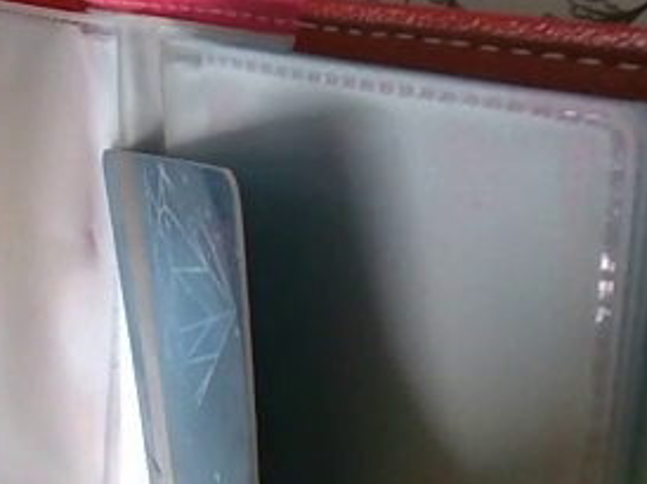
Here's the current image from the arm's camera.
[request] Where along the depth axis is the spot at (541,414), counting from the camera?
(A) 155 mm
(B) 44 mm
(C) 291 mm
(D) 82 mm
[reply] (D)
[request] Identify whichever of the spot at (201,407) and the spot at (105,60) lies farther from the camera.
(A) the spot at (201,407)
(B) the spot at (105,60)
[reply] (B)
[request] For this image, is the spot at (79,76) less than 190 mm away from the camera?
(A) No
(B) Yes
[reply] (B)
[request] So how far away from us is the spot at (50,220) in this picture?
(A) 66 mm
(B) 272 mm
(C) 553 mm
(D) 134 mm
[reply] (D)
